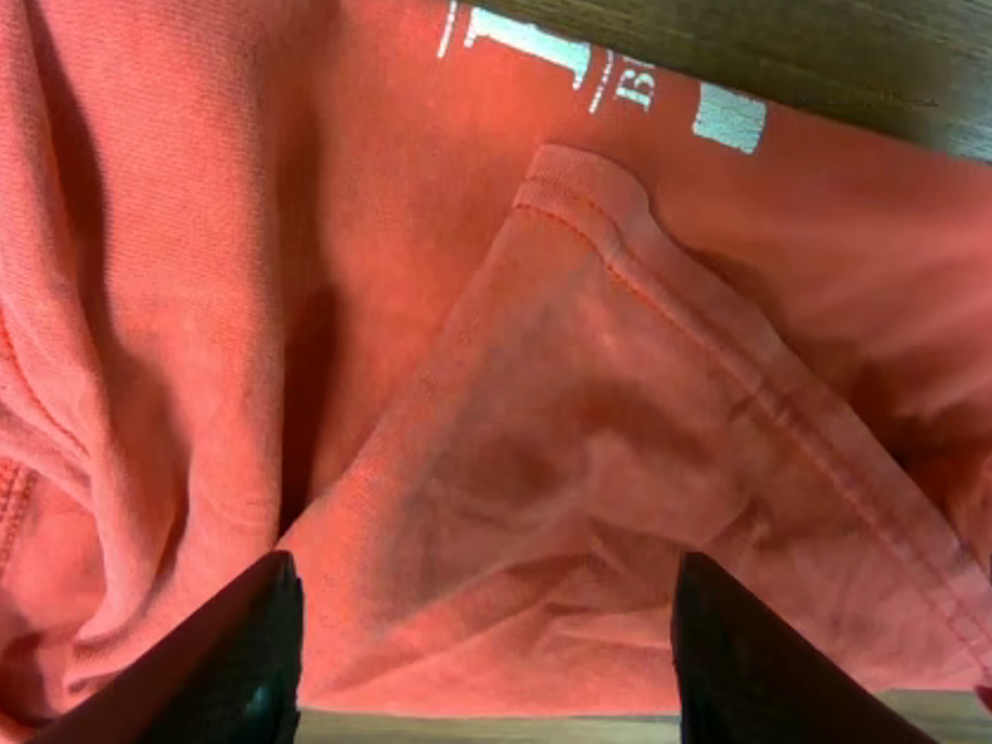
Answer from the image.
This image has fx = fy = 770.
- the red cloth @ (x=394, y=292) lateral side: left
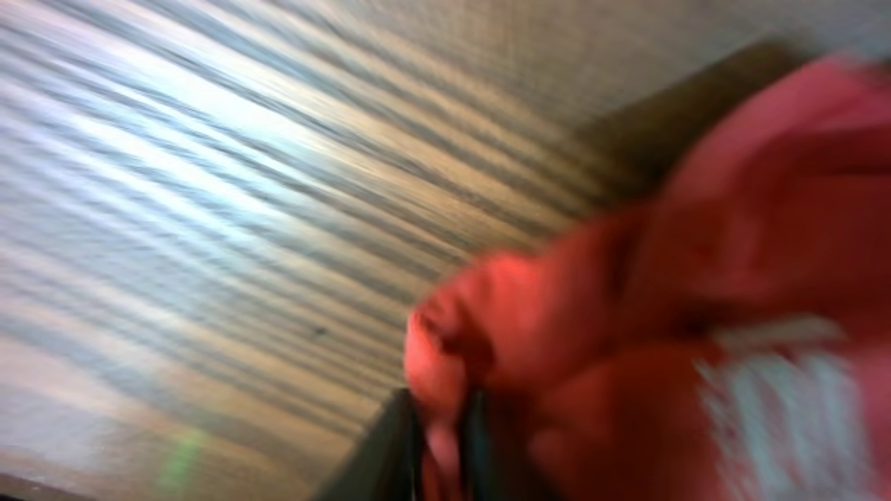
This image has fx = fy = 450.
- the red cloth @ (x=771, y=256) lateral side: right
